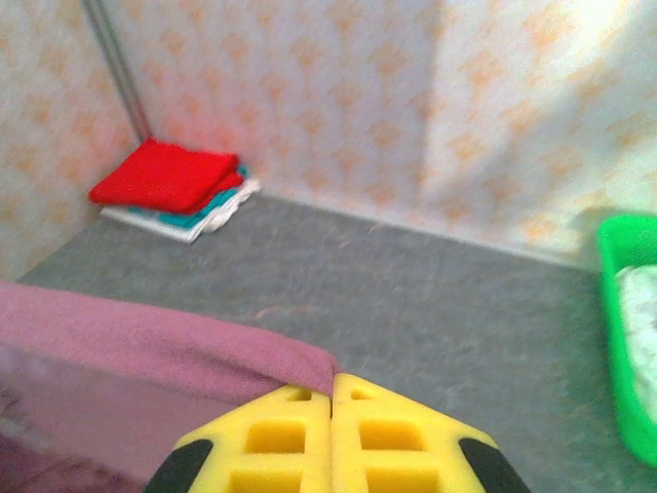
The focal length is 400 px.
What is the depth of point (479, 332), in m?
0.58
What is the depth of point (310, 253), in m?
0.72
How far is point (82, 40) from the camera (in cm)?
76.3
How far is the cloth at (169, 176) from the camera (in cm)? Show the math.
Physical size ≈ 26.8 cm
Endpoints: (115, 170), (238, 185)
Size in the image = √((238 − 115)² + (185 − 170)²) = 124 px
Distance from the camera = focal length × physical size / size in the image = 400 × 26.8 / 124 = 86.5 cm
